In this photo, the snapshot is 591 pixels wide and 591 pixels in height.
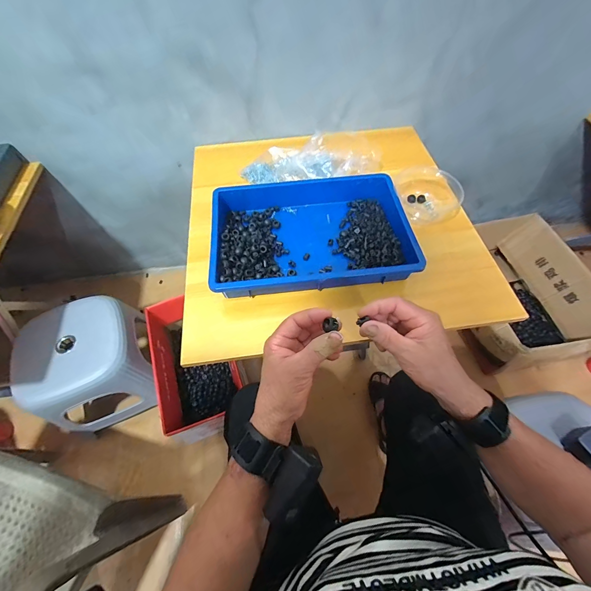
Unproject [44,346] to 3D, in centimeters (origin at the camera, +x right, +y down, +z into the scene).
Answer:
(-60.8, 12.4, 69.5)

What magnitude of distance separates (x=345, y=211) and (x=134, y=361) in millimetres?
642

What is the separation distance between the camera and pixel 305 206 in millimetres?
640

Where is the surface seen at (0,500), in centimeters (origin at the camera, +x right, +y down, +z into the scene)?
(-56.5, 39.3, 54.9)

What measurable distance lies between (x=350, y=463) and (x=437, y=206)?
661 mm

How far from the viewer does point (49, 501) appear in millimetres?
538

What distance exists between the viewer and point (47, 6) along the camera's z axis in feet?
1.697

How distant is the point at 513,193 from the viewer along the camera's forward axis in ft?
3.535

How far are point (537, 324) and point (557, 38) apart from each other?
31.43 inches

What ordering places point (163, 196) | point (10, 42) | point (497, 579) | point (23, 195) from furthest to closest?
point (163, 196)
point (23, 195)
point (10, 42)
point (497, 579)

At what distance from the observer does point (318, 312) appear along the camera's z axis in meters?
0.316

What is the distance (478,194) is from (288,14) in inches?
34.04

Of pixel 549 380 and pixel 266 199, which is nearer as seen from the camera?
pixel 266 199

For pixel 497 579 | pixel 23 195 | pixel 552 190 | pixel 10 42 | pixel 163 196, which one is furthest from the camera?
pixel 552 190

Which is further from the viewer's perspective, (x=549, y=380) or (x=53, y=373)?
(x=549, y=380)

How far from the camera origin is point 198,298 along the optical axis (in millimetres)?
534

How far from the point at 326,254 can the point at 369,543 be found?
1.420 feet

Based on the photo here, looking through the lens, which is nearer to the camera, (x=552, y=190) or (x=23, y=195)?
(x=23, y=195)

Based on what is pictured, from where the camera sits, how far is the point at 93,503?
1.721 ft

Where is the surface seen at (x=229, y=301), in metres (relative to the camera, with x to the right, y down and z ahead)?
(-0.130, 0.011, 0.563)

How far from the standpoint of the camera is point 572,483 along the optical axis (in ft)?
0.905

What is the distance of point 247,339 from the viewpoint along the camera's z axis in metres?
0.560

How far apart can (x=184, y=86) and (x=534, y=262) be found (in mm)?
1209
